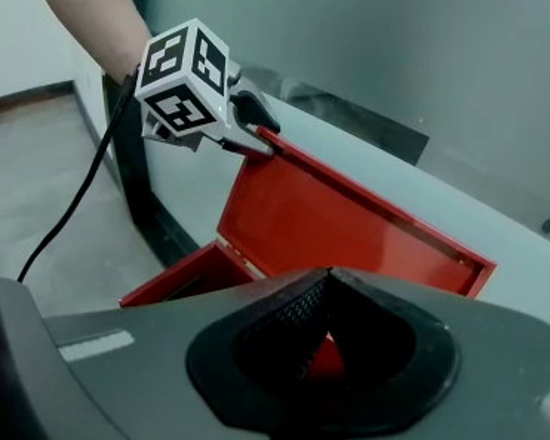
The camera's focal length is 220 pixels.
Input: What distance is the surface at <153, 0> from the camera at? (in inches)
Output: It's roughly 16 inches from the lens.
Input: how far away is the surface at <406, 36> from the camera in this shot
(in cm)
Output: Somewhere near 15 centimetres.
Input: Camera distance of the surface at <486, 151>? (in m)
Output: Roughly 0.16 metres from the viewpoint.
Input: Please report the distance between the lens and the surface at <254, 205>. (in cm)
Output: Maybe 35 centimetres.
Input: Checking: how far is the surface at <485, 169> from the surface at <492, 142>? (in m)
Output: Close to 0.03 metres.
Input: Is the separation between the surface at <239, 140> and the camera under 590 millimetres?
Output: Yes
